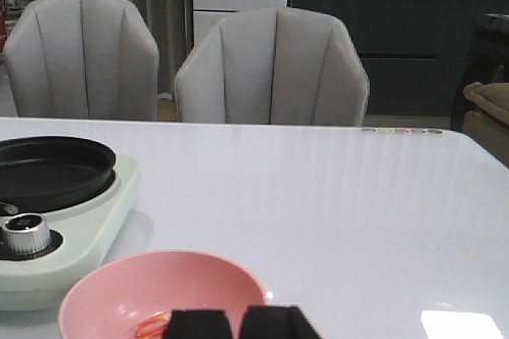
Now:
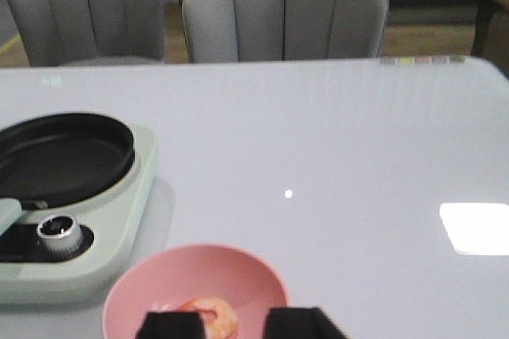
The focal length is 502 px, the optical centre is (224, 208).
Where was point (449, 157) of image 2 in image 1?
[433, 207]
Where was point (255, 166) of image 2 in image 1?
[238, 205]
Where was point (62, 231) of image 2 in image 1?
[29, 228]
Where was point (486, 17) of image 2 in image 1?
[459, 117]
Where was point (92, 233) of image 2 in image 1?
[61, 237]
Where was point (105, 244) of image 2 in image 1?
[75, 247]
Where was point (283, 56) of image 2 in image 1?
hidden
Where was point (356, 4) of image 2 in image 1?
[339, 88]
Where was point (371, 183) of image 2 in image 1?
[356, 224]
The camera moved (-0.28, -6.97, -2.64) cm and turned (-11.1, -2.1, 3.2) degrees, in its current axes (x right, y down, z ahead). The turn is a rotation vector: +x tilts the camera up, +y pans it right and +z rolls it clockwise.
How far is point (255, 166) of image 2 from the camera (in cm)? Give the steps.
In image 1: (238, 205)
Lens distortion: small
Corrected for the turn = (238, 205) rotated by (11.1, 2.1, -3.2) degrees = (254, 105)
Disparity in y = 105 - 166 = -61 px
Pixels from centre = 105 - 208 = -103 px
Depth = (focal length × move down - pixels from centre × move ahead) / disparity = (502 × (-6.97) - (-103) × (-2.64)) / (-61) = (-3498.94 - 271.92) / (-61) = -3770.86 / (-61) = 61.8 cm
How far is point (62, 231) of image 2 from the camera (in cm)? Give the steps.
In image 1: (29, 228)
Lens distortion: small
Corrected for the turn = (29, 228) rotated by (11.1, 2.1, -3.2) degrees = (47, 141)
Disparity in y = 141 - 231 = -90 px
Pixels from centre = 141 - 208 = -67 px
Depth = (focal length × move down - pixels from centre × move ahead) / disparity = (502 × (-6.97) - (-67) × (-2.64)) / (-90) = (-3498.94 - 176.88) / (-90) = -3675.82 / (-90) = 40.8 cm
